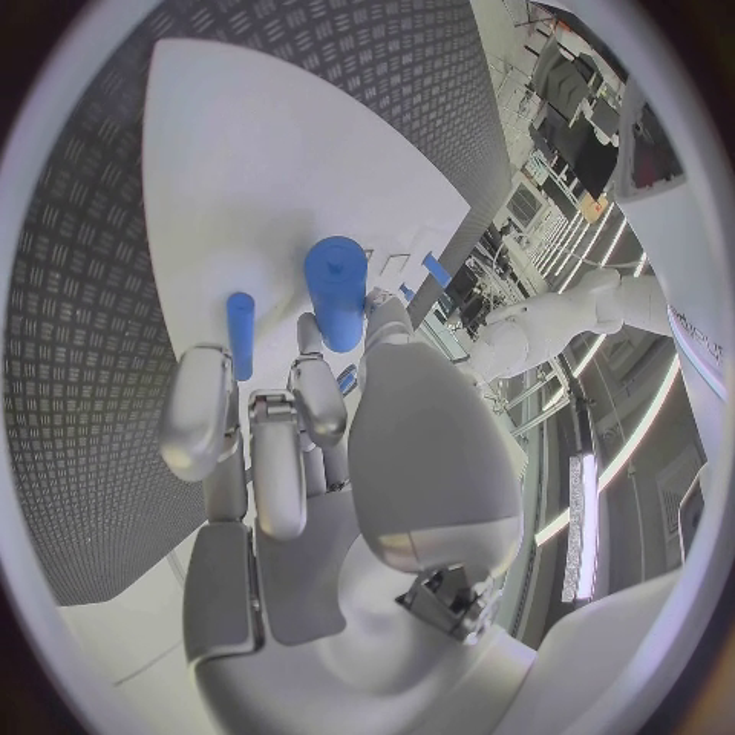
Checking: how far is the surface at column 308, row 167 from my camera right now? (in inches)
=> It's 3.1 in away.
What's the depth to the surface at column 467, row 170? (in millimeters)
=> That's 192 mm.
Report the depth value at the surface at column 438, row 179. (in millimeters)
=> I'd estimate 164 mm.
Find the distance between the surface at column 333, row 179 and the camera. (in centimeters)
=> 9.2 cm from the camera.
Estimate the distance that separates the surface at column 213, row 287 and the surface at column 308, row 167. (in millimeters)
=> It's about 64 mm.
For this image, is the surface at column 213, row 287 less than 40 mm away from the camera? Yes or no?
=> no
